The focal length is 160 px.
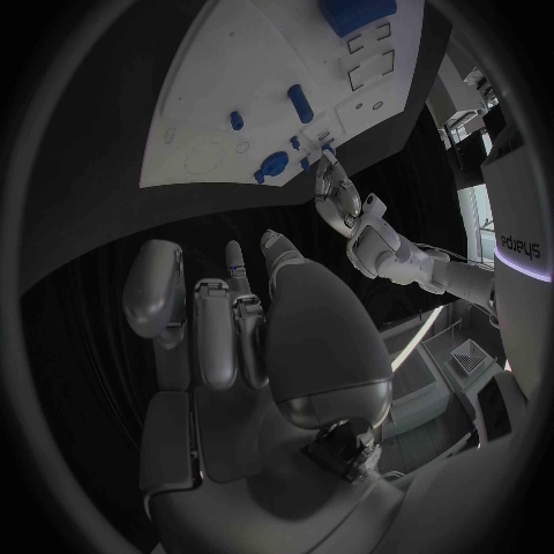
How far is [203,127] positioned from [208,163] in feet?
0.22

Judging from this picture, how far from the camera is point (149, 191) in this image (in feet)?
0.59

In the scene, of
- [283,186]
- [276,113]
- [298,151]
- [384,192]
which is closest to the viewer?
[276,113]

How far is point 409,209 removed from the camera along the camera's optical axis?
3.676ft

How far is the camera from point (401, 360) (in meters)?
1.05

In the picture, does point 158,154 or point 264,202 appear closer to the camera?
point 158,154

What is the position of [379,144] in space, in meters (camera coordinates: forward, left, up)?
(0.381, -0.360, 0.361)

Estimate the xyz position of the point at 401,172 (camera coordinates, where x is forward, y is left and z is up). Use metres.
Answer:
(1.042, -1.208, 0.792)

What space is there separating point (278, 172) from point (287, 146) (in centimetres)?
5.5

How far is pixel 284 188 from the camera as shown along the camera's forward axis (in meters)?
0.49

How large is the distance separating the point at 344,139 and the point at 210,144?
1.006ft

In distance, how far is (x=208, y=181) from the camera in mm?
250

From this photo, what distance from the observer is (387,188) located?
1112 mm

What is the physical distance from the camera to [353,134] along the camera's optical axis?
0.912 feet

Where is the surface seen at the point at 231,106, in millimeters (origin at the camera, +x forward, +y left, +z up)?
(120, 44, 141)

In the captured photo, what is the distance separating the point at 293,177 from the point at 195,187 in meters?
0.29

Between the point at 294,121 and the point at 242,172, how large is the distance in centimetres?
13.0

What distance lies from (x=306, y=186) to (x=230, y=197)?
33.4cm

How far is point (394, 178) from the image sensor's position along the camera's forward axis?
1.07 m

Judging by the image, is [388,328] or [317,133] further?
[388,328]

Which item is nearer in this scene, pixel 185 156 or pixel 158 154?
pixel 158 154

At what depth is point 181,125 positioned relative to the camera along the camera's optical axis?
119 millimetres

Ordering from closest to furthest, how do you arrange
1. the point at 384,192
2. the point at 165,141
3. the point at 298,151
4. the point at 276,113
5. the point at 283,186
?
1. the point at 165,141
2. the point at 276,113
3. the point at 298,151
4. the point at 283,186
5. the point at 384,192
